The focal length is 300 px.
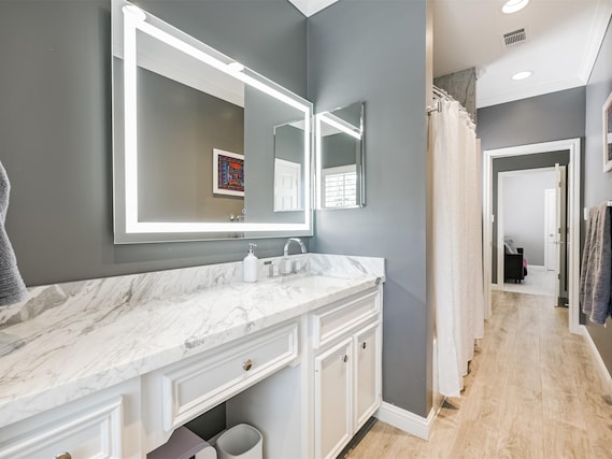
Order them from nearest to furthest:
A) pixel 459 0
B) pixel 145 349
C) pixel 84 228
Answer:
pixel 145 349 < pixel 84 228 < pixel 459 0

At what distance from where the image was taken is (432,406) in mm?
1712

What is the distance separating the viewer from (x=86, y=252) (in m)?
1.09

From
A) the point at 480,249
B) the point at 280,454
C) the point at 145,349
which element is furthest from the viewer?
the point at 480,249

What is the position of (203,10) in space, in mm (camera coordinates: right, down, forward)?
(-496, -1068, 1468)

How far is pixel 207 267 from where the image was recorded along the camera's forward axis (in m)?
1.45

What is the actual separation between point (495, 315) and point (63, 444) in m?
4.29

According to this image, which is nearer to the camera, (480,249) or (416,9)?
(416,9)

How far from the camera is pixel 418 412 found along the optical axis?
1.63 m

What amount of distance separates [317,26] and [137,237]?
1.82 meters

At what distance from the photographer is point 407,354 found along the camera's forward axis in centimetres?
167

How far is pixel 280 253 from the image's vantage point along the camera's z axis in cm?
190

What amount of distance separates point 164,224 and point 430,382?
1.63 metres

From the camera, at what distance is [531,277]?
19.9 feet

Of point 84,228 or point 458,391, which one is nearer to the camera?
point 84,228

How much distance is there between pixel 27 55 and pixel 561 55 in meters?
3.69

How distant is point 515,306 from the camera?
408cm

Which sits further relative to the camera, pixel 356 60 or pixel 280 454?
pixel 356 60

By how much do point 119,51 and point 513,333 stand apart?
3.89 m

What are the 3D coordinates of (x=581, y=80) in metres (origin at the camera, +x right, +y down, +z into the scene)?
(2.82, -1.53, 3.04)

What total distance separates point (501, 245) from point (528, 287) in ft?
3.05

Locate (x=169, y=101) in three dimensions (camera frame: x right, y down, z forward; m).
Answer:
(-0.60, -0.57, 1.34)

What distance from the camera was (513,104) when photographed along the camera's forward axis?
11.5 ft
